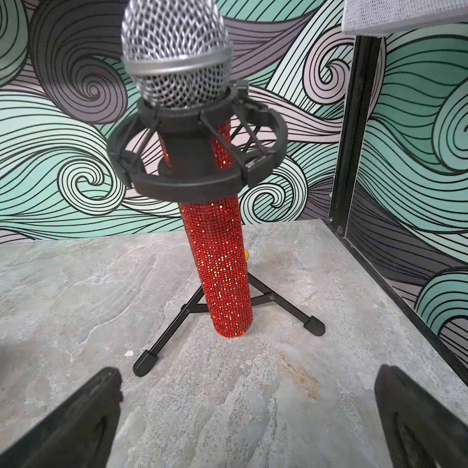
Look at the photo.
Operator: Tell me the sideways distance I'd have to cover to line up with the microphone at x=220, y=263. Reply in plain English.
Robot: It comes to 0.8 inches to the left.
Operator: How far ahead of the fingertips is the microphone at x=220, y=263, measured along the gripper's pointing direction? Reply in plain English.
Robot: Around 4.8 inches to go.
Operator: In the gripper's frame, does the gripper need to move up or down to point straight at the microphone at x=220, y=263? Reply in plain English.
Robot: Move the gripper down.
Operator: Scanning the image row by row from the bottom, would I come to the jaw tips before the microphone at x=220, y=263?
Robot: Yes.
